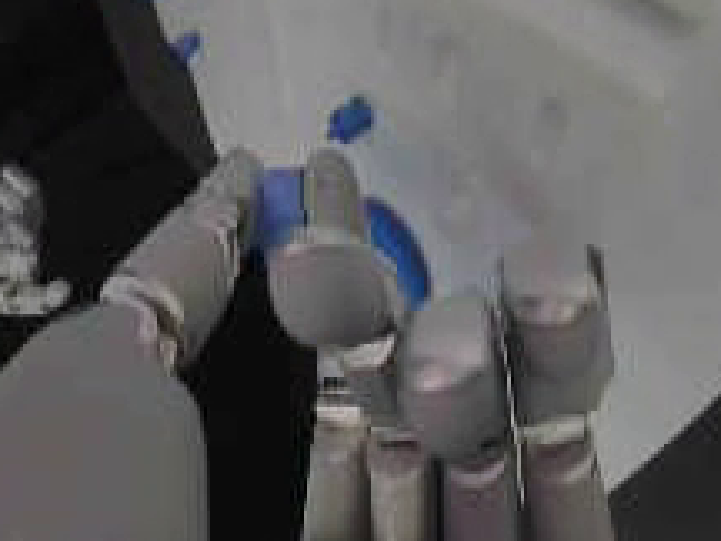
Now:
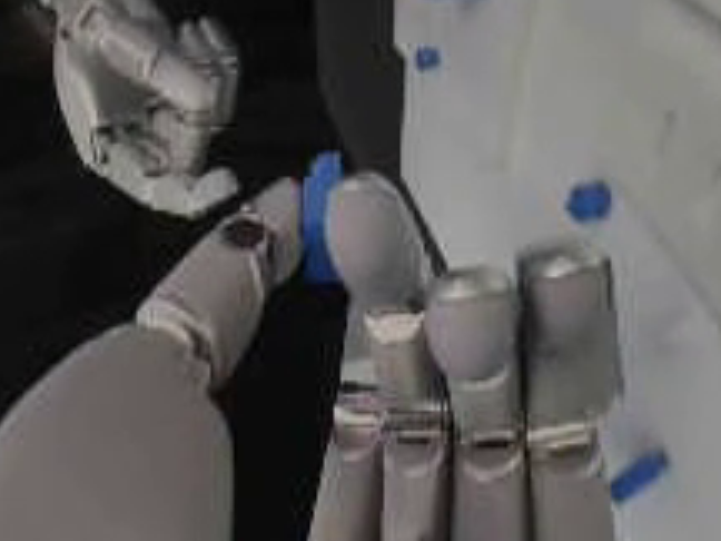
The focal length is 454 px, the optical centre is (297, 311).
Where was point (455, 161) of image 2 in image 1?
[246, 127]
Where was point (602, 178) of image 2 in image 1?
[357, 93]
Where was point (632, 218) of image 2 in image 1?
[393, 120]
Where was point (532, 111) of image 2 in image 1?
[284, 55]
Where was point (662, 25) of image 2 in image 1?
out of view
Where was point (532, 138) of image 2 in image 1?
[292, 80]
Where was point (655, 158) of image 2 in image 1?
[387, 56]
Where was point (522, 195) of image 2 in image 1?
[303, 136]
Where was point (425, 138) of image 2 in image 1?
[218, 115]
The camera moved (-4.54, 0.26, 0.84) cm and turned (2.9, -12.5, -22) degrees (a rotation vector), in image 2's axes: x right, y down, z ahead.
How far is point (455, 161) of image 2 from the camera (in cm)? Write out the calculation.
Same point in image 1: (246, 127)
Lens distortion: too large to triangulate
Estimated depth ≈ 31.9 cm
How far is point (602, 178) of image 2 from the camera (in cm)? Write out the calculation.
Same point in image 1: (357, 93)
Lens distortion: too large to triangulate
Estimated depth ≈ 17.2 cm
